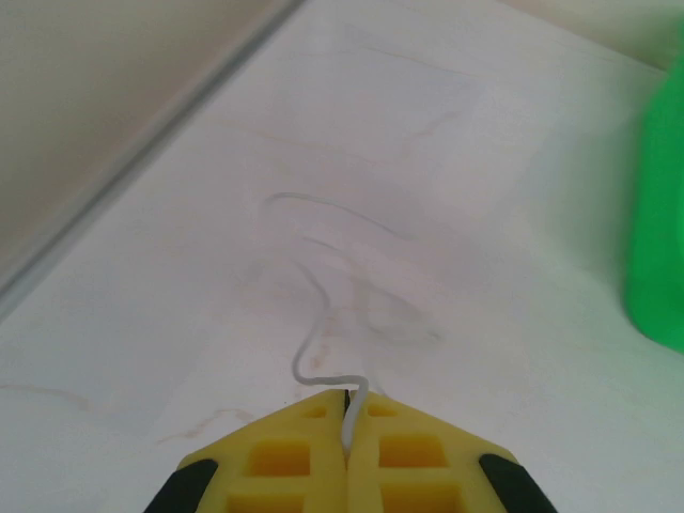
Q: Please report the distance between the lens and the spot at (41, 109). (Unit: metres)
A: 0.298 m
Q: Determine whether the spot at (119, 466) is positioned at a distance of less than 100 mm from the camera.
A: No
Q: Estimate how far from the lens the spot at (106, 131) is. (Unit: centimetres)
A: 36.4 cm
